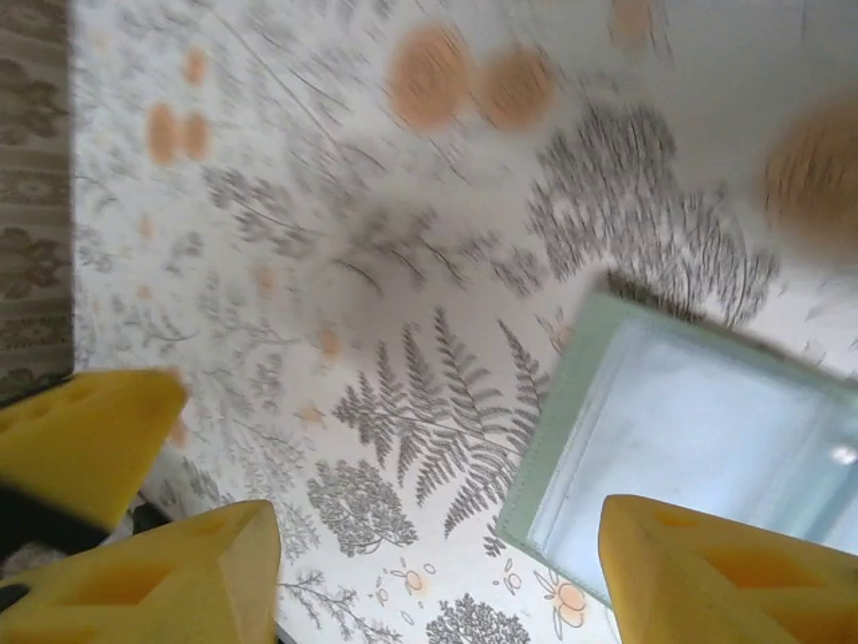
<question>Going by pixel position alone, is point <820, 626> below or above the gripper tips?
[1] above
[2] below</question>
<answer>[2]</answer>
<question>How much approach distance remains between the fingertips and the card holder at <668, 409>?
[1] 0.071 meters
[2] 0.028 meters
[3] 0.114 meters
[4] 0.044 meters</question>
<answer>[1]</answer>
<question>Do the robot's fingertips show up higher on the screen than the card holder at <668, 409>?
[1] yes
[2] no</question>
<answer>[2]</answer>
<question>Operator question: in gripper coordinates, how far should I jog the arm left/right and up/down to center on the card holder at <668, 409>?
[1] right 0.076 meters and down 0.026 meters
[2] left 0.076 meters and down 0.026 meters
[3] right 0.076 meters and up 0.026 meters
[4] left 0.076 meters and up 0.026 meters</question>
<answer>[1]</answer>
